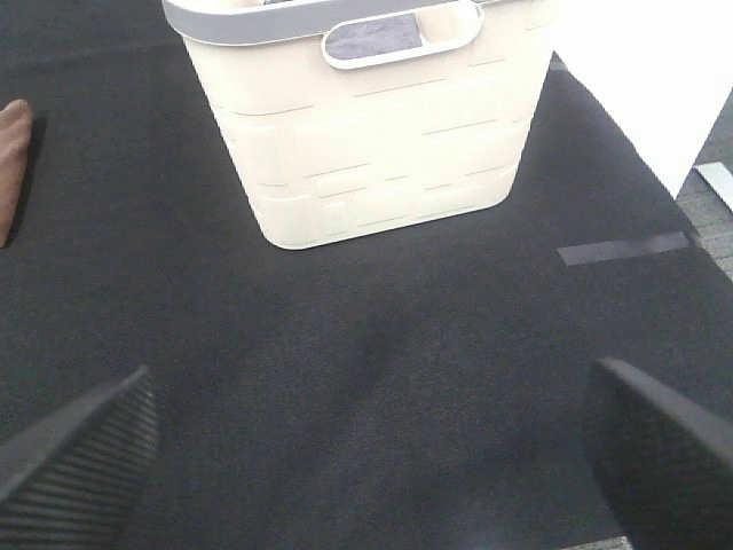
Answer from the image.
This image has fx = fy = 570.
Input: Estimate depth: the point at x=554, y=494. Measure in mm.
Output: 346 mm
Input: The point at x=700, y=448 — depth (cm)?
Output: 8.0 cm
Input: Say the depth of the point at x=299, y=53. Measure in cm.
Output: 32.2 cm
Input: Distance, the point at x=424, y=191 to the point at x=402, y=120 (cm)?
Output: 8.3 cm
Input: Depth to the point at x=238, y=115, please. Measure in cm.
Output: 35.5 cm
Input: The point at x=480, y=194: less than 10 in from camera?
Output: No
